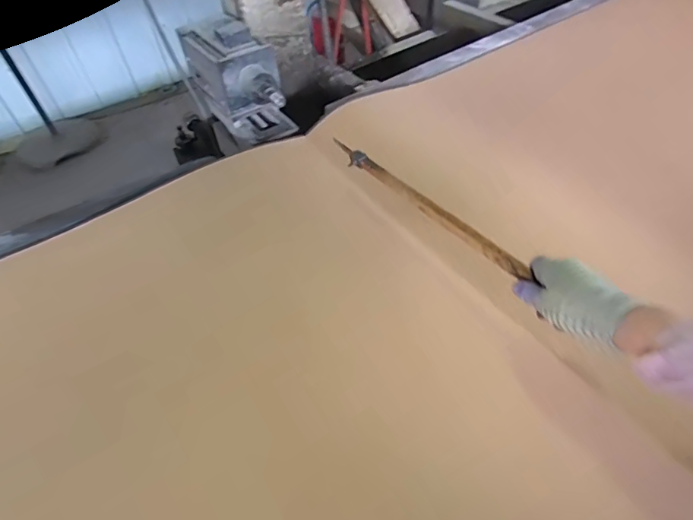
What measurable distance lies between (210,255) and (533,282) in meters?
0.411

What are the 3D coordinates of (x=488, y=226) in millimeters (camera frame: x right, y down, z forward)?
(386, -92, 1198)

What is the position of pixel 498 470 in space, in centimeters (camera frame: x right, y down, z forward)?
(19.3, 26.6, 55.9)

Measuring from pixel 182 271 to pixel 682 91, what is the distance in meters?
1.348

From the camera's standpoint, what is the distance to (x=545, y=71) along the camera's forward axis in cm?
130.5

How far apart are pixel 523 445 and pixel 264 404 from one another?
331mm

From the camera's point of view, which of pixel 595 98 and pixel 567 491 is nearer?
pixel 567 491

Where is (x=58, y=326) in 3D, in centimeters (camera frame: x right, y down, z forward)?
(-29.4, 6.8, 45.2)

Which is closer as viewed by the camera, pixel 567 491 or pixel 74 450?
pixel 74 450

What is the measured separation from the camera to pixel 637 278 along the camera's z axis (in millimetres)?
1024

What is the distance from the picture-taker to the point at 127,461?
0.411m

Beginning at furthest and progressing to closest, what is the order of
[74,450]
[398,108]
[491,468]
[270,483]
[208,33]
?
1. [398,108]
2. [208,33]
3. [491,468]
4. [270,483]
5. [74,450]

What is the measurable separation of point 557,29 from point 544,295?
4.298 ft

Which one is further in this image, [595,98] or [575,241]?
[595,98]

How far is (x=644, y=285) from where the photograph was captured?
3.330 feet

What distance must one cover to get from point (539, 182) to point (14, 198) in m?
2.035

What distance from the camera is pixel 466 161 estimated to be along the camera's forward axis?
1244mm

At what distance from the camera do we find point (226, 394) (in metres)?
0.531

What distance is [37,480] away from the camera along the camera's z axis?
1.113ft

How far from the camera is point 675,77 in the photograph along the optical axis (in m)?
1.212

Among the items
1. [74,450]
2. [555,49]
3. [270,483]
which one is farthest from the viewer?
[555,49]

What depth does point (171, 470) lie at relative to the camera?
44.0 cm

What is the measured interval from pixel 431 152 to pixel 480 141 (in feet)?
0.468
